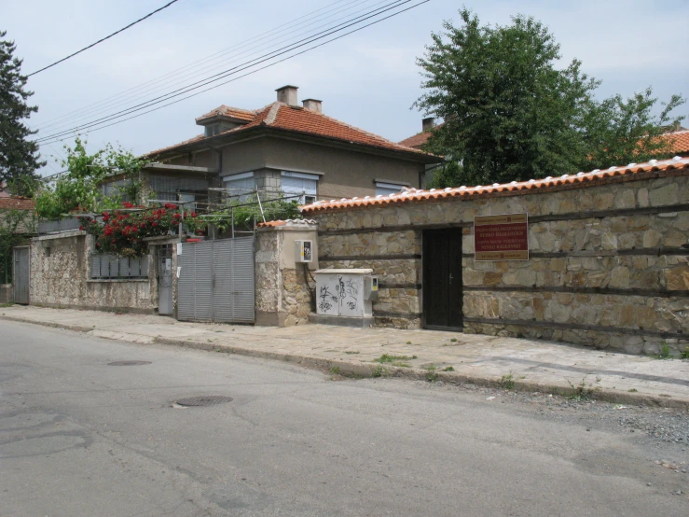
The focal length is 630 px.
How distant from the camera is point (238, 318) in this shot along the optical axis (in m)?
15.9

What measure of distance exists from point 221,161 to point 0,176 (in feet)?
108

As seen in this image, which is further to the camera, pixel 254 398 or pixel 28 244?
pixel 28 244

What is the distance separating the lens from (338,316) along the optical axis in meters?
14.6

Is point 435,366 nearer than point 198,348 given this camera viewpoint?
Yes

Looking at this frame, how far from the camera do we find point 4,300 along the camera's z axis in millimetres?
27562

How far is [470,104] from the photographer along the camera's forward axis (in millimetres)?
21547

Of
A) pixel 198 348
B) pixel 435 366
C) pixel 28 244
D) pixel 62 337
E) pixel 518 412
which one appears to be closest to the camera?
pixel 518 412

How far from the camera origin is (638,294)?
401 inches

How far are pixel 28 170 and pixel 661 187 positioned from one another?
47.8 metres

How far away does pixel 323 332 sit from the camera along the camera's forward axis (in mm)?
13750

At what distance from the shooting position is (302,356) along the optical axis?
1079 centimetres

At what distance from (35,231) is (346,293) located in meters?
18.9

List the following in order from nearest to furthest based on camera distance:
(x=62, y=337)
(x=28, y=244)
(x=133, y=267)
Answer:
(x=62, y=337) → (x=133, y=267) → (x=28, y=244)

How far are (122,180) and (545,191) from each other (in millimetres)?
18799

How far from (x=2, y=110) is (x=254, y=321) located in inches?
1610

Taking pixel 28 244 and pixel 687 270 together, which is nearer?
pixel 687 270

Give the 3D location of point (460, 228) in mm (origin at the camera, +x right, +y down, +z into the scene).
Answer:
(2393, -627, 13062)

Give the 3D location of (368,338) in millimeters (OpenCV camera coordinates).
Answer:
(488, 1605, 12703)

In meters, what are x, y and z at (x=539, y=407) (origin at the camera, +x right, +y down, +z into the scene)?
(2.26, 1.72, 7.32)

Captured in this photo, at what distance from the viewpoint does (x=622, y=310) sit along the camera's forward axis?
34.1 ft

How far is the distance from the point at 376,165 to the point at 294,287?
1029 cm

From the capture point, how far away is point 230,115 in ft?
74.5
